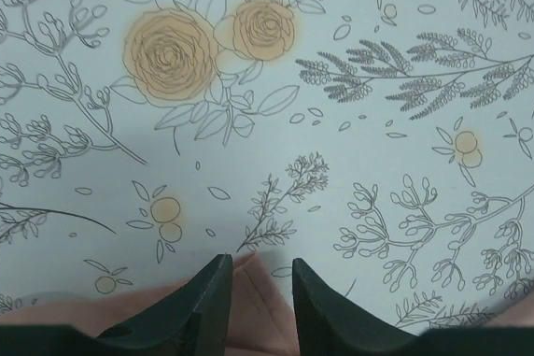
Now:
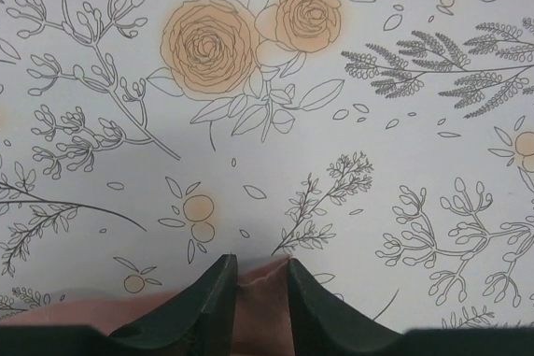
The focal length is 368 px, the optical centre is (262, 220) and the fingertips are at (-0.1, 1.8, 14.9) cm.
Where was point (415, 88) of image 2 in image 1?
[365, 92]
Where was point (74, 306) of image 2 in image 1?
[47, 309]
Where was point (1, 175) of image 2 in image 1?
out of view
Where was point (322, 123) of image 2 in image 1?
[280, 127]
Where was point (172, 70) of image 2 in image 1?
[135, 78]
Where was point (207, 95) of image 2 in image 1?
[170, 102]
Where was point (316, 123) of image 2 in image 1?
[274, 127]
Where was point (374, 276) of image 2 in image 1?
[333, 267]
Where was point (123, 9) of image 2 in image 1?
[85, 20]
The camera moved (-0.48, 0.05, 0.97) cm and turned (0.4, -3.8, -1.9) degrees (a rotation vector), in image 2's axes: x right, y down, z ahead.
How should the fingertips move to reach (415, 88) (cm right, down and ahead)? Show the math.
Same point in image 1: (365, 92)
Lens distortion: small, but the shift is too small to rely on once the turn is undone
Depth by eye ≈ 14.8 cm
Right of the camera = (x - centre x) · depth / focal length = (415 - 262) · 14.8 / 368 = 6.2 cm
Down from the camera = (y - centre y) · depth / focal length = (88 - 220) · 14.8 / 368 = -5.3 cm
From the fingertips = (right, down, depth) - fingertips = (6.2, -5.3, 14.8) - (-0.1, 1.8, 14.9) = (6.3, -7.1, -0.1) cm
Would the fingertips close on that exact spot? no
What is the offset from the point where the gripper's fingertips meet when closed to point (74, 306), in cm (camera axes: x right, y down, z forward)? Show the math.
Same point in image 1: (47, 309)
Lens distortion: small
Without the rotation = (47, 309) rotated by (-0.4, 3.8, 1.9) degrees = (76, 302)
Parallax in y = 302 - 306 = -4 px, too small to triangulate
Depth by eye ≈ 15.3 cm
Right of the camera = (x - centre x) · depth / focal length = (74 - 262) · 15.3 / 368 = -7.8 cm
Down from the camera = (y - centre y) · depth / focal length = (306 - 220) · 15.3 / 368 = 3.6 cm
From the fingertips = (right, down, depth) - fingertips = (-7.8, 3.6, 15.3) - (-0.1, 1.8, 14.9) = (-7.7, 1.8, 0.4) cm
Would the fingertips close on that exact spot? no
